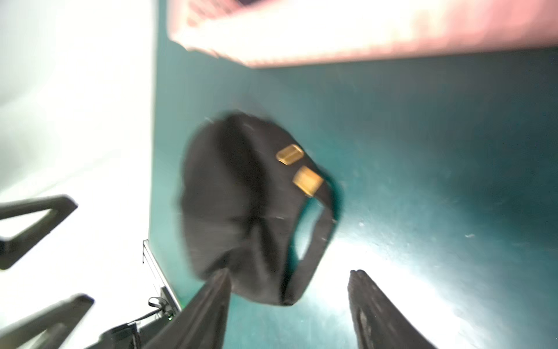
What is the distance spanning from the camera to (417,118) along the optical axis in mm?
136

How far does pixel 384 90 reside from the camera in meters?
0.150

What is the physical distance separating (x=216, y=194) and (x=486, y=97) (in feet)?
0.670

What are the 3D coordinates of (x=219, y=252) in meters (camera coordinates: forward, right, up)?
(0.202, -0.069, -0.080)

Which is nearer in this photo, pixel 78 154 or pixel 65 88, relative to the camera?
pixel 65 88

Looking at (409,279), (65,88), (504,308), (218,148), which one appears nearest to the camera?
(504,308)

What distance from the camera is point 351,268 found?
168 mm

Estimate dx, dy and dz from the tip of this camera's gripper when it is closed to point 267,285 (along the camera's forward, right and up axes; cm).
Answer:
(10.9, -2.0, -6.2)

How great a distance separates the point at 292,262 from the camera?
208 mm

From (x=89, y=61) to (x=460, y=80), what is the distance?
0.685m

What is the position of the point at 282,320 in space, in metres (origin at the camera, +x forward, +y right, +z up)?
(0.222, -0.004, -0.159)

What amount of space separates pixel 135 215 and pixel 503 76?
779 mm

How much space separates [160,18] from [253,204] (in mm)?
571

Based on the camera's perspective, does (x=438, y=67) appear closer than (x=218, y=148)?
Yes

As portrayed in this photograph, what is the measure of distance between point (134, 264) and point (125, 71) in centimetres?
53.9

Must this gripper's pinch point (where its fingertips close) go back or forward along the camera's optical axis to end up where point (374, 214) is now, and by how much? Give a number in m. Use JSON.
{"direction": "forward", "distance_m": 0.060}

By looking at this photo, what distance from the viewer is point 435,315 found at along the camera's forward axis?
0.130 m

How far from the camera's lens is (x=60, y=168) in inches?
18.36

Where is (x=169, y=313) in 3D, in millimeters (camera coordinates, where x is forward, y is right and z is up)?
(449, -268, -307)

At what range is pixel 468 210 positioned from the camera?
11.9 centimetres

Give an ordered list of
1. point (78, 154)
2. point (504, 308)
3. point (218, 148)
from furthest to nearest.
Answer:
1. point (78, 154)
2. point (218, 148)
3. point (504, 308)

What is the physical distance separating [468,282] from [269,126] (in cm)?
18.6

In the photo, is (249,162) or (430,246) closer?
(430,246)

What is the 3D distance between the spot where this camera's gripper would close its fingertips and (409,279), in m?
0.100

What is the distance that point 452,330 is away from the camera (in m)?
0.124

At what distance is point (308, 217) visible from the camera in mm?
195

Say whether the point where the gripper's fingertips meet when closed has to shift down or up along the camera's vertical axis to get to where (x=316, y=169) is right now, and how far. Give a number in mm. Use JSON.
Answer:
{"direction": "up", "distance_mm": 50}
